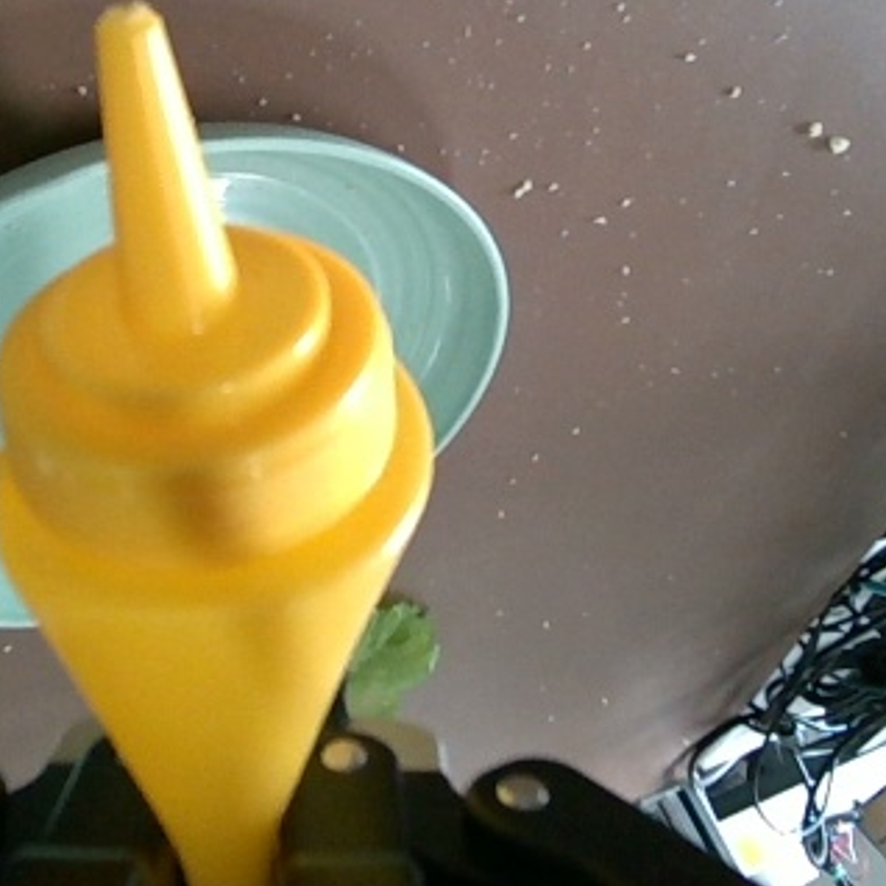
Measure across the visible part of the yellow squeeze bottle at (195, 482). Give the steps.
Real size ≈ 3.6 cm
Endpoints: (3, 424), (403, 545)
Size in pixels = √((403 − 3)² + (545 − 424)²) = 418 px
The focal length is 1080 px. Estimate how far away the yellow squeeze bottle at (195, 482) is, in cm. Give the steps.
Depth = focal length × real size ÷ size in pixels = 1080 × 3.6 ÷ 418 = 9.3 cm
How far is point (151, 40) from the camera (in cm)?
8.5
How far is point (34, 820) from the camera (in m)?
0.109
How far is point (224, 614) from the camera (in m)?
0.091
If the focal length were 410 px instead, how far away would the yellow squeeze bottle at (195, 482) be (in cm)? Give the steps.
Depth = focal length × real size ÷ size in pixels = 410 × 3.6 ÷ 418 = 3.5 cm
